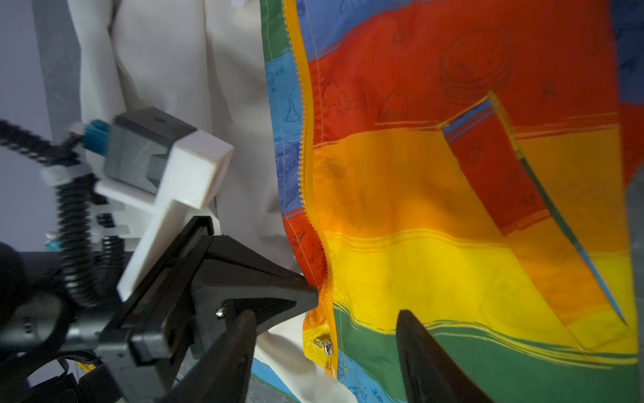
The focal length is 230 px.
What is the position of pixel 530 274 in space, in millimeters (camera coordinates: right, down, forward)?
(104, 38, 114)

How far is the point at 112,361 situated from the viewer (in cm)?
10.2

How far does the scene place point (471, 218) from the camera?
121mm

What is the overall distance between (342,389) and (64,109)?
597mm

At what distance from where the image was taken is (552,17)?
90mm

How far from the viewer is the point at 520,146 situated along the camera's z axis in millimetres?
103

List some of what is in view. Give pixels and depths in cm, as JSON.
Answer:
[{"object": "slider", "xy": [324, 343], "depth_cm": 18.3}]

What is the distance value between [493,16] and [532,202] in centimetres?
8.0

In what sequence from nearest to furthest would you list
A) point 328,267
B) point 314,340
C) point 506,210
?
1. point 506,210
2. point 328,267
3. point 314,340

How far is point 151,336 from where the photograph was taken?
104 mm

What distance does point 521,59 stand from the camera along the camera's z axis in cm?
9.6

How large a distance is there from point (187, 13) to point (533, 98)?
234 mm

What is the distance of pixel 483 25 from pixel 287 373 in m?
0.273

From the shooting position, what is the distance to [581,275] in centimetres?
10.5

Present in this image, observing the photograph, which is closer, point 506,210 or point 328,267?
point 506,210

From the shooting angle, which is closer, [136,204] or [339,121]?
[136,204]

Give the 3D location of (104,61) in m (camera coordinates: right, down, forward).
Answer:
(-0.175, -0.099, 0.179)

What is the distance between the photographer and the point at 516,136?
103mm
